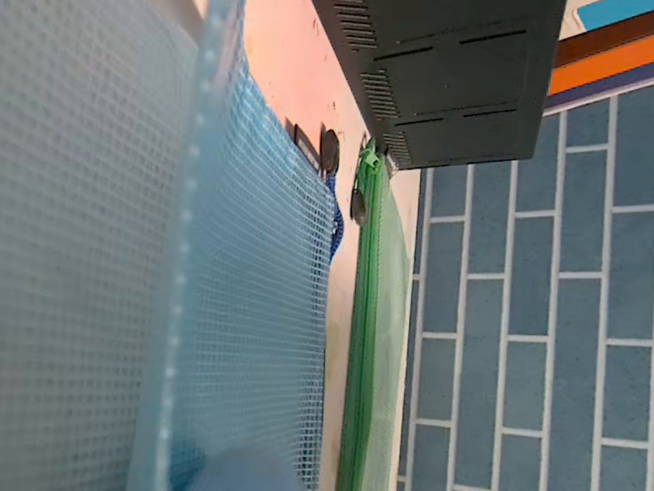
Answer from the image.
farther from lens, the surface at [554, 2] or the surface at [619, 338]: The surface at [619, 338].
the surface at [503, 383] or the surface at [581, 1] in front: The surface at [581, 1].
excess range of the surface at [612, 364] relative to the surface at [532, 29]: 15.3in.
